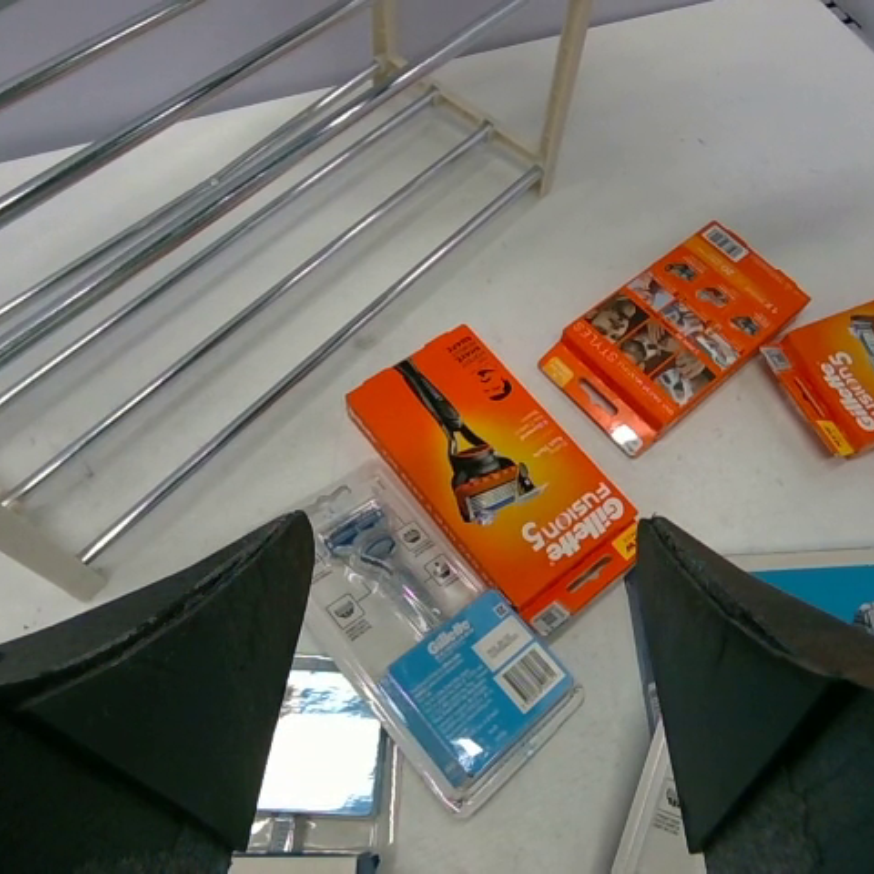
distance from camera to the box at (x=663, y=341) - 50.2 cm
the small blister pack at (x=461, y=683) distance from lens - 37.7 cm
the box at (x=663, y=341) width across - 9.9 cm
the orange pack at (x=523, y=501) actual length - 19.3 cm
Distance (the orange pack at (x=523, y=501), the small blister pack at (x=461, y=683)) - 11.6 cm
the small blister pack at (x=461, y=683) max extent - 19.2 cm
